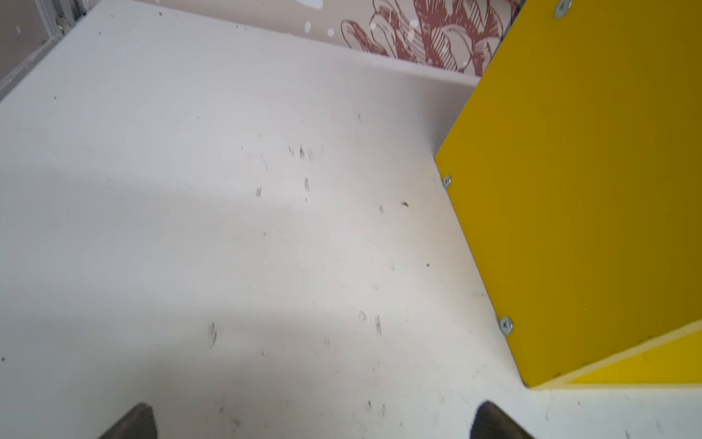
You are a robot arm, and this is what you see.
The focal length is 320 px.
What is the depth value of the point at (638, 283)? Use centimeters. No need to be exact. 16 cm
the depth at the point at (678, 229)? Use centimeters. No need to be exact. 15 cm
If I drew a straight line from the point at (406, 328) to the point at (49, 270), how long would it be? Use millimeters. 213 mm
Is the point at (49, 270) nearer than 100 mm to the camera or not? no
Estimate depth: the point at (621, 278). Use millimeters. 168 mm
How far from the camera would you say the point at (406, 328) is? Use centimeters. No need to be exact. 21 cm
